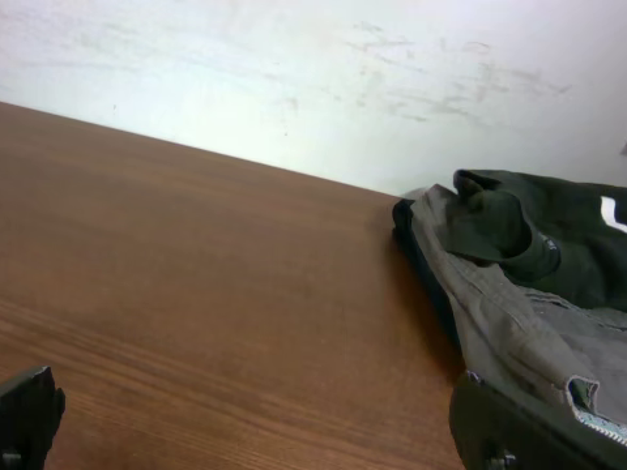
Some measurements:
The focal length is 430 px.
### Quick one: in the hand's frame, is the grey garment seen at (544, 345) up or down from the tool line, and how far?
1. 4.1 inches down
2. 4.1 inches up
1

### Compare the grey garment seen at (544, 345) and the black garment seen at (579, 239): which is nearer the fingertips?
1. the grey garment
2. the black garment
1

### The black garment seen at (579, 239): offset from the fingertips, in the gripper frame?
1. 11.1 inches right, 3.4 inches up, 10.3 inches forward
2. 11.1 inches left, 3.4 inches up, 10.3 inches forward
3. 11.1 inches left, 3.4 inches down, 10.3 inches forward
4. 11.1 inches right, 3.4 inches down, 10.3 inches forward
4

